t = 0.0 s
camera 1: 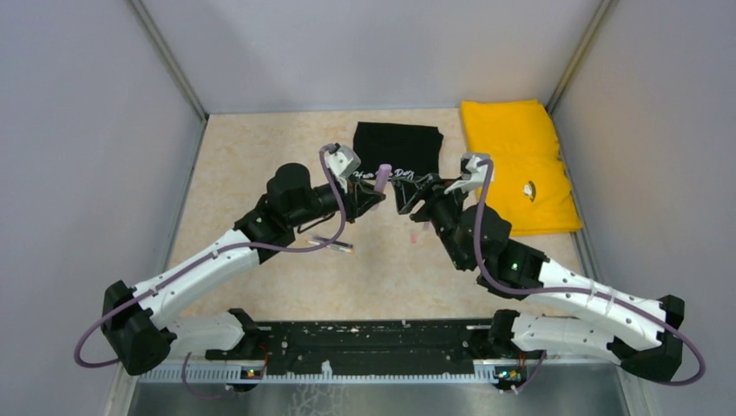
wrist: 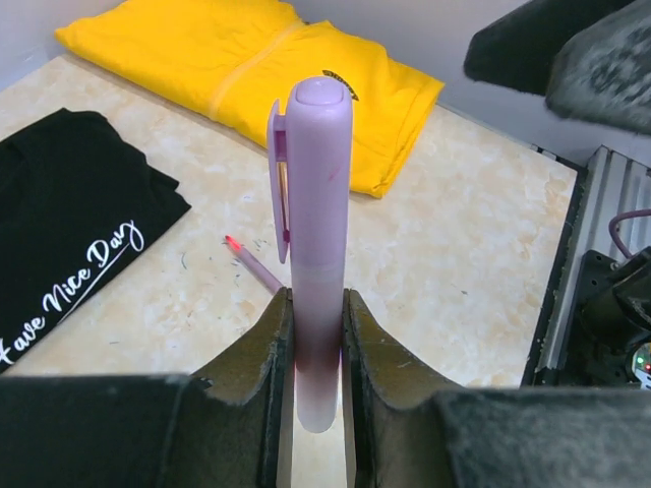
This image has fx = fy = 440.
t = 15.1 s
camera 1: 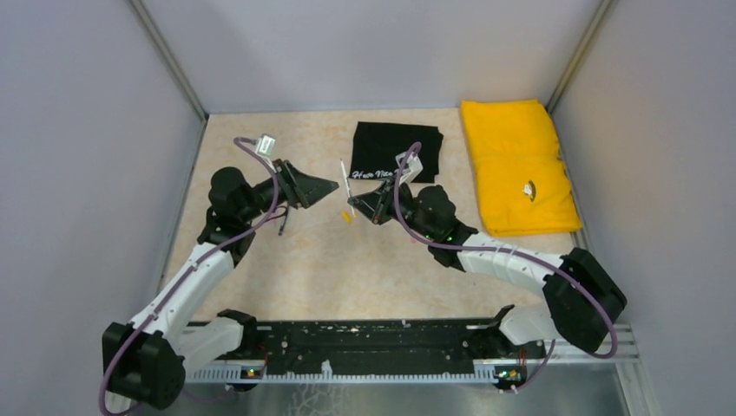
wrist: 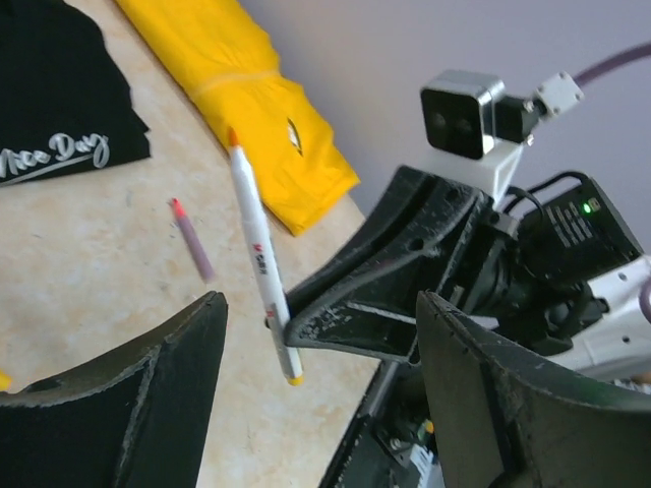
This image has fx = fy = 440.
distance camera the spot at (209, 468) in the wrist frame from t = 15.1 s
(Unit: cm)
38.6 centimeters
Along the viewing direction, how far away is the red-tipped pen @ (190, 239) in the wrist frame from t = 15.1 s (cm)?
48.7 centimeters
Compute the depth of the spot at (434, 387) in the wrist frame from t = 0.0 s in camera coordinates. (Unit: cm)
7.4 centimeters
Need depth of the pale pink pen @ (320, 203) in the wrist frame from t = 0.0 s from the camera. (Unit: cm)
9.6 centimeters
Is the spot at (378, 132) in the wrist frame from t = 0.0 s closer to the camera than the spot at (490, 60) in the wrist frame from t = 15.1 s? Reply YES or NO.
YES
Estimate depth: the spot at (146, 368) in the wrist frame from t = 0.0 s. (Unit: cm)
39.5 centimeters
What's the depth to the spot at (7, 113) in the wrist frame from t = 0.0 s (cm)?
52.6 centimeters
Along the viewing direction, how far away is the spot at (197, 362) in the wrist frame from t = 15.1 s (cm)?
11.3 centimeters
